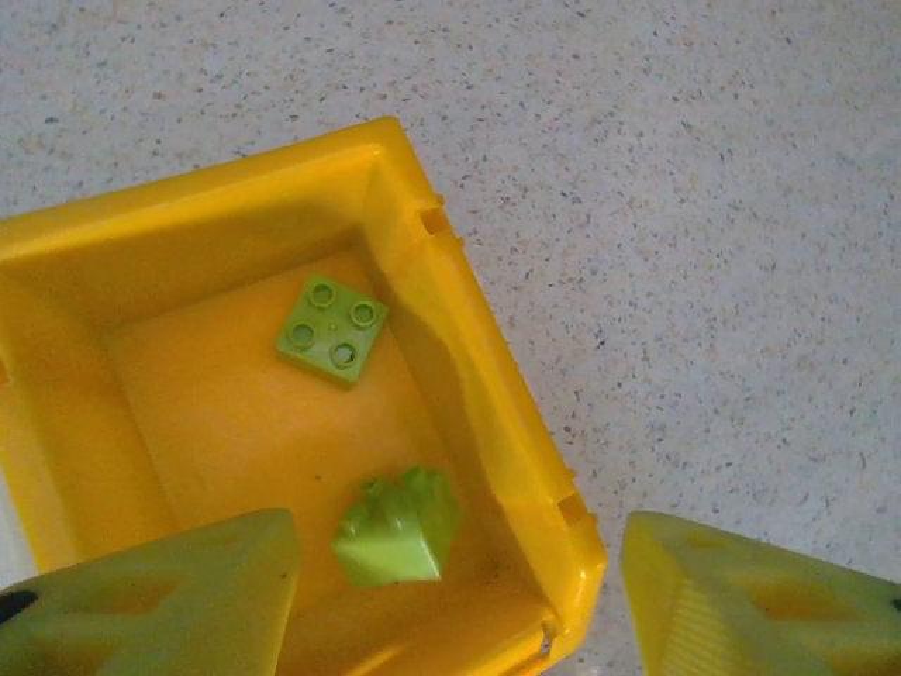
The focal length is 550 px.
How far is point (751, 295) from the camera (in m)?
0.276
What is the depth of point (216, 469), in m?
0.196
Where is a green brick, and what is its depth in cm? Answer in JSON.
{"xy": [332, 324], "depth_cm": 19.7}
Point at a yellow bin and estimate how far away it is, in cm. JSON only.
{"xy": [158, 418], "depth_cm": 19.4}
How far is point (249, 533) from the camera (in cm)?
7.9
